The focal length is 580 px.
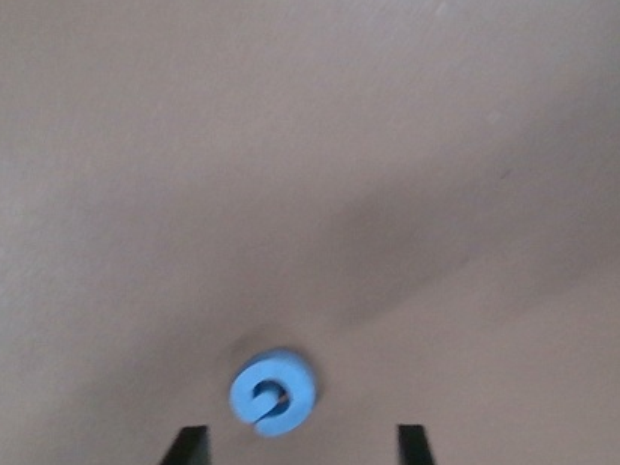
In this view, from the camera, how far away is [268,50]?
204 millimetres

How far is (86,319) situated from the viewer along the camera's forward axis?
0.23m

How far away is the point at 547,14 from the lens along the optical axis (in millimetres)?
199

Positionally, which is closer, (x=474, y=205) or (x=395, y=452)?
(x=474, y=205)

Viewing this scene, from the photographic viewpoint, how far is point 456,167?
21.2cm

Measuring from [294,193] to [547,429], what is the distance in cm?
14.4

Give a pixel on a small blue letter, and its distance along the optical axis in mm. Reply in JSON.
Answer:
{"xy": [273, 395], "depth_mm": 225}

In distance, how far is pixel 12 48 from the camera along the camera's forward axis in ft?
0.67

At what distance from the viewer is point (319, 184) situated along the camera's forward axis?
0.701 feet

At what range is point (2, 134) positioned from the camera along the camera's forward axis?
8.32 inches

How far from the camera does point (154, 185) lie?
0.704 ft

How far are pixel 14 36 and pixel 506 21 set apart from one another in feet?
0.56

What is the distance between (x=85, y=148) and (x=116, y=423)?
0.11 m

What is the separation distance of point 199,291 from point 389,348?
77 millimetres

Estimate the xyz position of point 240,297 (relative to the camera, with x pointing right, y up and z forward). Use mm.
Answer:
(-26, -25, 224)

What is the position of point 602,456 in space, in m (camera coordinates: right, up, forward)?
(0.124, -0.095, 0.238)

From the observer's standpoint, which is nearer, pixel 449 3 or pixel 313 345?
pixel 449 3
